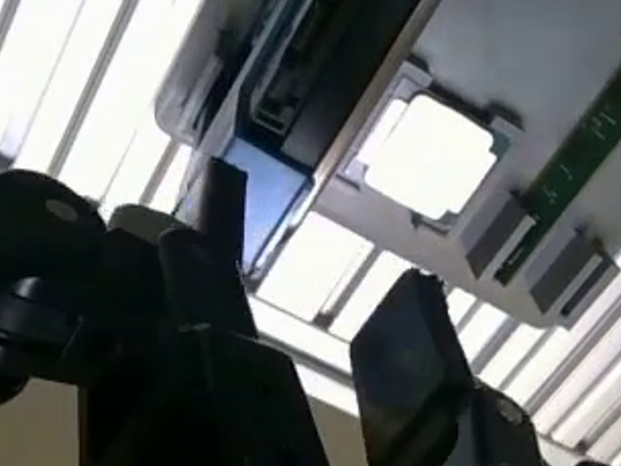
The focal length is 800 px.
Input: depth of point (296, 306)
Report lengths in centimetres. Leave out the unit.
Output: 37.3
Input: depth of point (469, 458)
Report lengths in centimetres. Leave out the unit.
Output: 10.5
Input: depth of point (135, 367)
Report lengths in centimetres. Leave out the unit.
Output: 9.9
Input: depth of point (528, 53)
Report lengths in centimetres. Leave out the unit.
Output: 32.1
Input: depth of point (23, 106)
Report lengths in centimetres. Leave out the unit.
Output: 33.1
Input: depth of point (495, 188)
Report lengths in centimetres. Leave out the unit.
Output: 34.1
